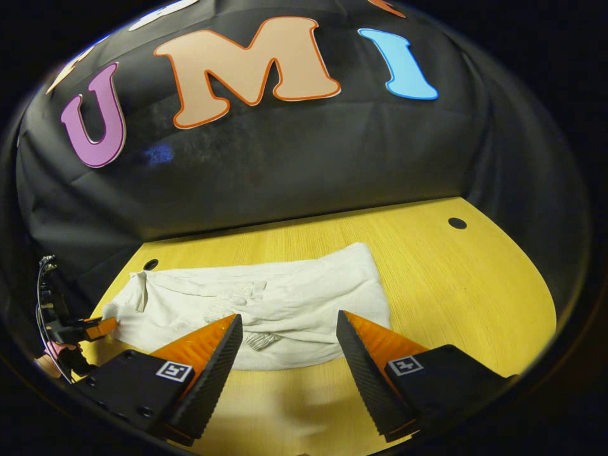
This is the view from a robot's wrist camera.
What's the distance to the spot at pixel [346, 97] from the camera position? Around 36.4 cm.
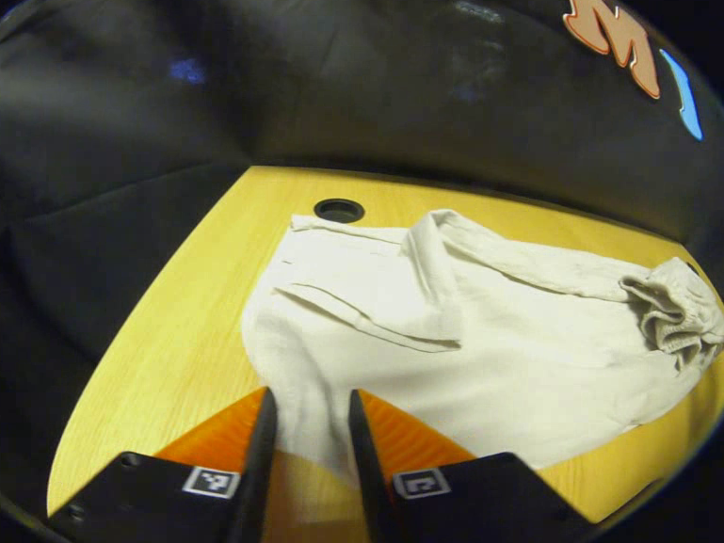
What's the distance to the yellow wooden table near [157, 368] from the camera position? Around 15.3 cm.
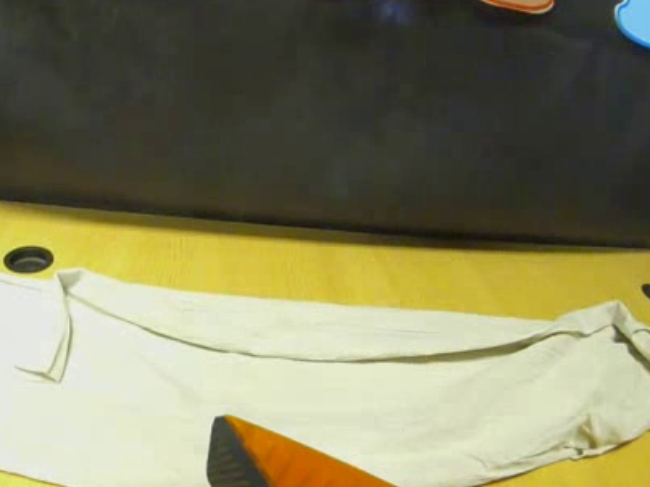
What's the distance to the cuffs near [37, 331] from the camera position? Around 37.2 cm.
